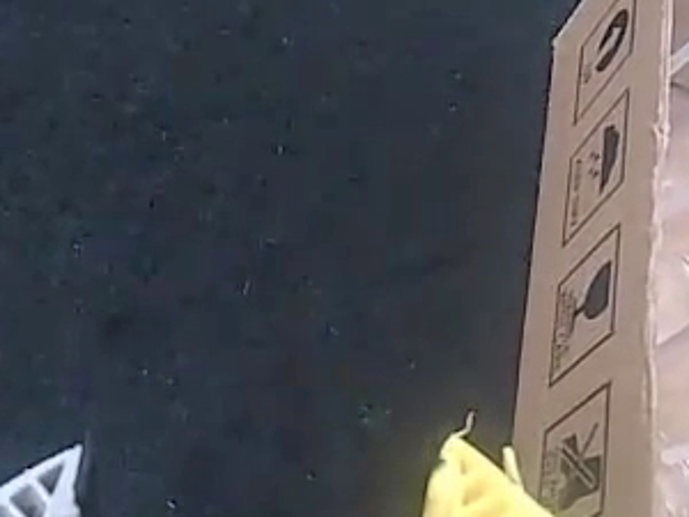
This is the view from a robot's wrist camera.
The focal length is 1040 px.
Q: Estimate the true distance between point [499, 366] and point [212, 506]. I need it in centimetres. Return JSON.
A: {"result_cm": 7}
Q: Which has the larger distance to the camera, point [405, 444] or point [446, 166]? Return JSON.
A: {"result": "point [446, 166]"}
Q: How far back from the lens is point [591, 458] (centimetres)? Return JSON.
A: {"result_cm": 17}
Q: How far from the camera would you say point [499, 366] is (centimetres)? Return JSON.
A: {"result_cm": 22}
Q: What is the true 3D distance from point [315, 394] to point [405, 444] (centimetres)? Return JSON.
A: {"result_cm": 2}
